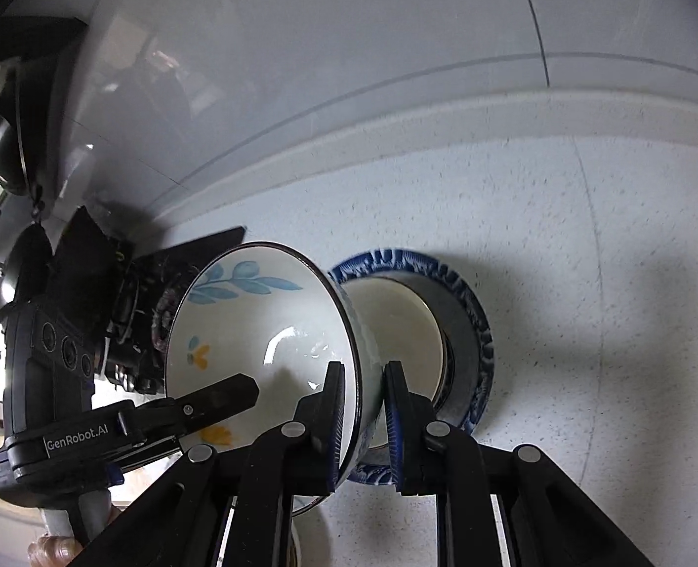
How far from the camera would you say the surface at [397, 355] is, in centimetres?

~16.9 cm.

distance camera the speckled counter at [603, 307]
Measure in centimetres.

~15.7 cm.

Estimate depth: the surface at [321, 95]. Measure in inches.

~9.7 in.

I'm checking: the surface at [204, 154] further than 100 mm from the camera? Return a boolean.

True

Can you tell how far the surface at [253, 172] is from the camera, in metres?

~0.373 m.

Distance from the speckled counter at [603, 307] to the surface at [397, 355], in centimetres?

~15.4 cm.

